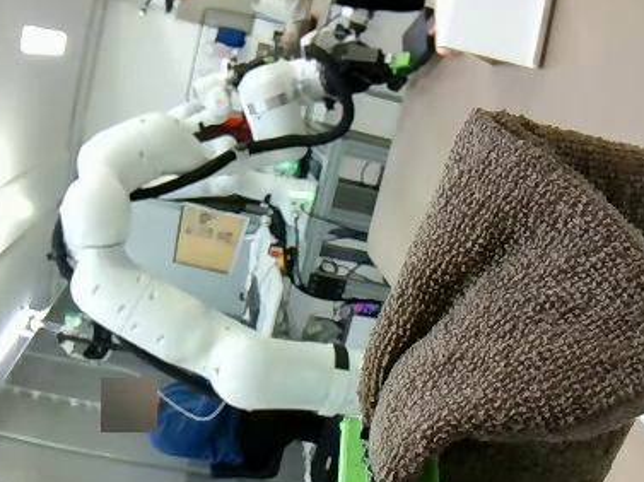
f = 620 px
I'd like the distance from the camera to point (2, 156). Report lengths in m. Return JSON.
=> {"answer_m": 3.689}
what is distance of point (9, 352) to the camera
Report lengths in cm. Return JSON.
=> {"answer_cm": 423.0}
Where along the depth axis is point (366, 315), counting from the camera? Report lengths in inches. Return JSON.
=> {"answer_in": 100.0}
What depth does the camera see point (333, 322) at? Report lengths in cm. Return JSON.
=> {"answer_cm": 263.9}
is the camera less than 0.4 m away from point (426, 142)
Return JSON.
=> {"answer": false}
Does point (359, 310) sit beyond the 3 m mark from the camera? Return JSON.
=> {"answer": false}
